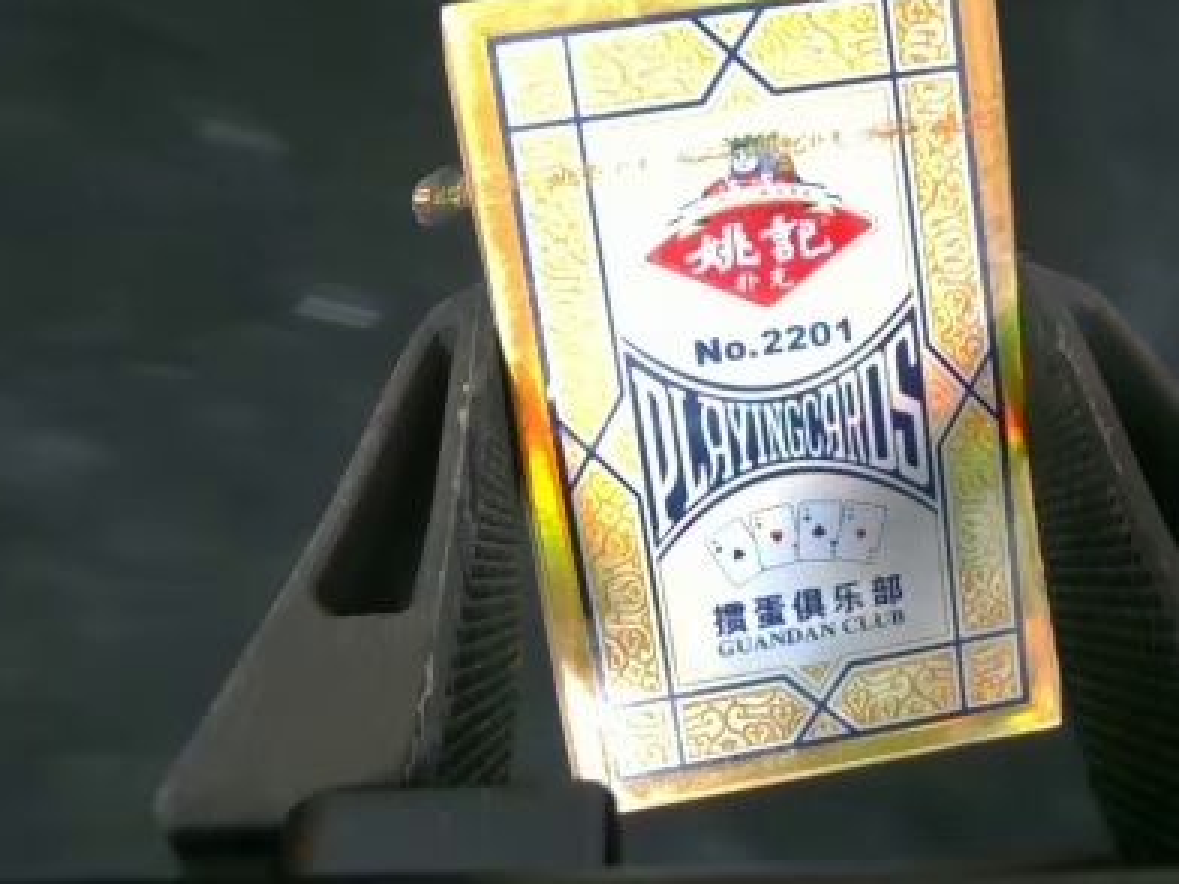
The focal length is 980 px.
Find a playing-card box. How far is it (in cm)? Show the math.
Location: (735, 121)
Endpoints: (516, 410), (1017, 340)
Span in pixels = √((1017 - 516)² + (410 - 340)²) = 506 px
True span ≈ 5.3 cm
Depth = focal length × true span / span in pixels = 980 × 5.3 / 506 = 10.3 cm
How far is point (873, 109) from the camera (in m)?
0.100
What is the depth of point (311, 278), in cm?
18.3
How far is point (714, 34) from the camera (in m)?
0.097
